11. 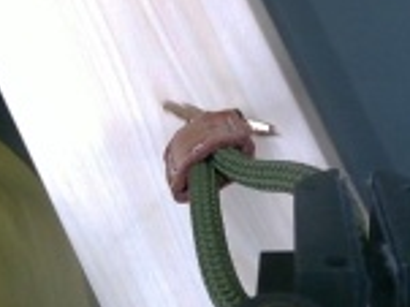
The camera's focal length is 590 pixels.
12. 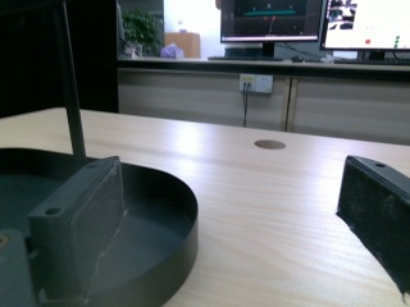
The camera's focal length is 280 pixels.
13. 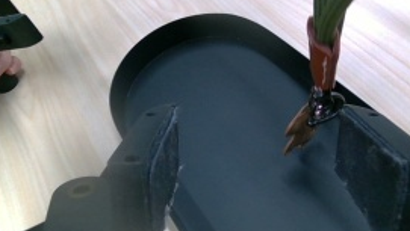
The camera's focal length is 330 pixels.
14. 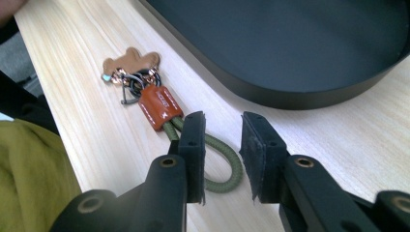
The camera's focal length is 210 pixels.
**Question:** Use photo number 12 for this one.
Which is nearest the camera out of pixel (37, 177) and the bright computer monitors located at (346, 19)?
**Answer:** Pixel (37, 177), I think.

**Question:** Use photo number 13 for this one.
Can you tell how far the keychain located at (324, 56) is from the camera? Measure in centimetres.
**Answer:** The depth is 14.0 cm.

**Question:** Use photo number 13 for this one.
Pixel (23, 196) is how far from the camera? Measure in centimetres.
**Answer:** Approximately 27.2 cm.

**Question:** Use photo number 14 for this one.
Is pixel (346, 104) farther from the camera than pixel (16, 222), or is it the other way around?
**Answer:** Probably pixel (16, 222).

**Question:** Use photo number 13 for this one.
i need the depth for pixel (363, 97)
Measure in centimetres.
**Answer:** Around 26.5 cm.

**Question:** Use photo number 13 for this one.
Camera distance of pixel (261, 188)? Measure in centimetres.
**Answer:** About 23.9 cm.

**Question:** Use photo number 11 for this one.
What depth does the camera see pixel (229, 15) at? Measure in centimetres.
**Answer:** The depth is 27.5 cm.

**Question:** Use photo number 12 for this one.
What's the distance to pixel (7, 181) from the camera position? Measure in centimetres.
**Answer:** Roughly 30.1 cm.

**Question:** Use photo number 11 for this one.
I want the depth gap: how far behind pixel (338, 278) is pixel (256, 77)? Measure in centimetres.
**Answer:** My estimate is 19.6 cm.

